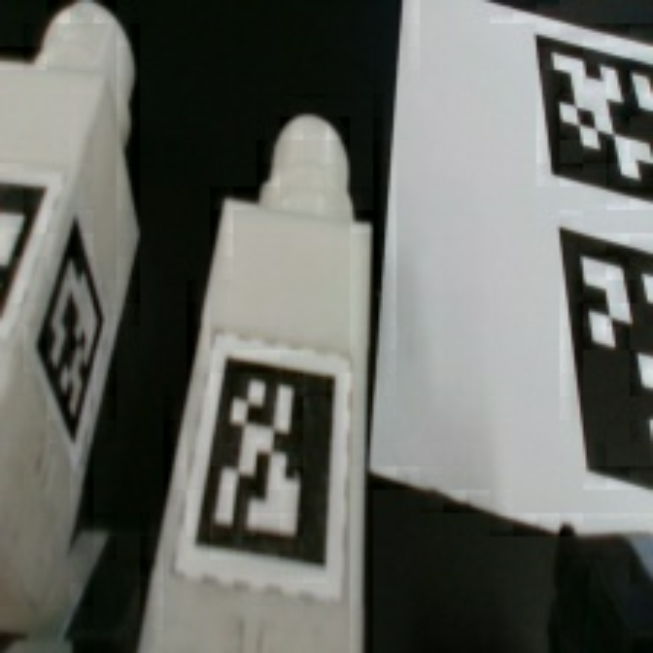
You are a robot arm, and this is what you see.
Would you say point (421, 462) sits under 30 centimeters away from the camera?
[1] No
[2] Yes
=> [2] Yes
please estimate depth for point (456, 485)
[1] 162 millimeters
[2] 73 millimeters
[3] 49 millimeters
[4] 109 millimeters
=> [4] 109 millimeters
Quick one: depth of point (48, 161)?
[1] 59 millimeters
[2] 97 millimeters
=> [2] 97 millimeters
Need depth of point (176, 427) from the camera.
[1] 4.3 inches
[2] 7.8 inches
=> [1] 4.3 inches
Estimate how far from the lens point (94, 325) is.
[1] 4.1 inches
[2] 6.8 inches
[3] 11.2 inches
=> [1] 4.1 inches
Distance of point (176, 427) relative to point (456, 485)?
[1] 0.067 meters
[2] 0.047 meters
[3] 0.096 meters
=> [1] 0.067 meters
